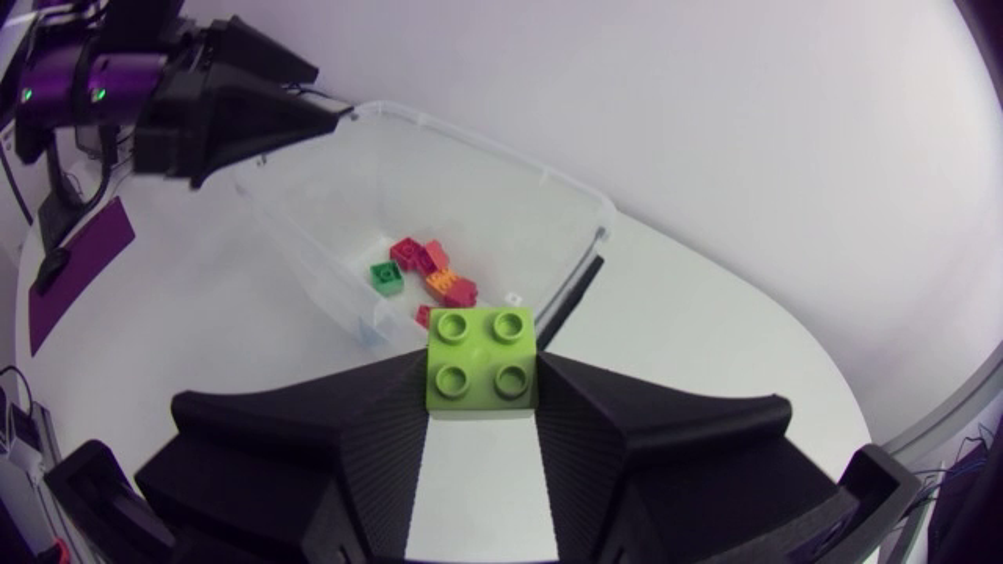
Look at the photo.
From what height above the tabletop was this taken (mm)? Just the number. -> 329
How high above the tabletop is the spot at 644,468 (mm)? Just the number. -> 284
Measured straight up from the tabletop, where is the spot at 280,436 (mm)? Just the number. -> 284
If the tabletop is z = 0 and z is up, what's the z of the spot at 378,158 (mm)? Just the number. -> 113
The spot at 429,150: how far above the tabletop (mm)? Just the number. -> 146
